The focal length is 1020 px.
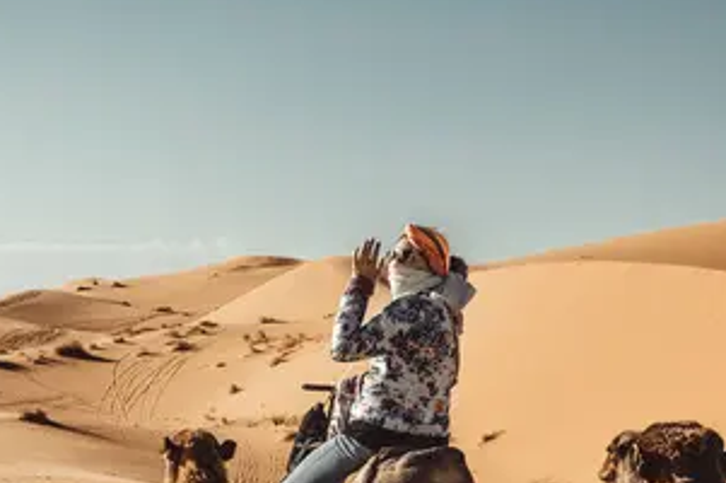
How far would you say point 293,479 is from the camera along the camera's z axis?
5.34 metres

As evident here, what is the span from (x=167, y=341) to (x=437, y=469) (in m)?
42.4

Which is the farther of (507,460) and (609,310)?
(609,310)

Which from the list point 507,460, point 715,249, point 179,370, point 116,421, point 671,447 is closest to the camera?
point 671,447

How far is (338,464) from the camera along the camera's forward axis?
5.30 meters

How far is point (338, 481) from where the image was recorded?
5.33 metres

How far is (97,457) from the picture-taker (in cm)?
2334

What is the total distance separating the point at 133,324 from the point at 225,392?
36063 millimetres

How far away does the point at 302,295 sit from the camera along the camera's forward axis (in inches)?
2533

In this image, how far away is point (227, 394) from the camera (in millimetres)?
34848

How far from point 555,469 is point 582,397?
3.00 metres

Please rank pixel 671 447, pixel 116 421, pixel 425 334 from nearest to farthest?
pixel 671 447 < pixel 425 334 < pixel 116 421

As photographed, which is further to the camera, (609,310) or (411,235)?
(609,310)

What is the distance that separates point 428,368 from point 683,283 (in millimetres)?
23794

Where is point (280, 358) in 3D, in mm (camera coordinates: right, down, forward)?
(-3017, 4322, 37416)

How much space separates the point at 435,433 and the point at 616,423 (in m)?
17.6

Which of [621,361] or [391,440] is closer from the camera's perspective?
[391,440]

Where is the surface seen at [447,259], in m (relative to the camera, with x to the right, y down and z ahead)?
(0.44, 0.10, 5.33)

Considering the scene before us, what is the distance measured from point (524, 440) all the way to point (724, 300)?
22.3ft

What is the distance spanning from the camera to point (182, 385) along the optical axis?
1475 inches

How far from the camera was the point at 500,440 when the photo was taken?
2310cm

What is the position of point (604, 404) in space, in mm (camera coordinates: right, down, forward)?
(5491, 3706, 22915)

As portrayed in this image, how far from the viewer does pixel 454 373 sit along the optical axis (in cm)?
539
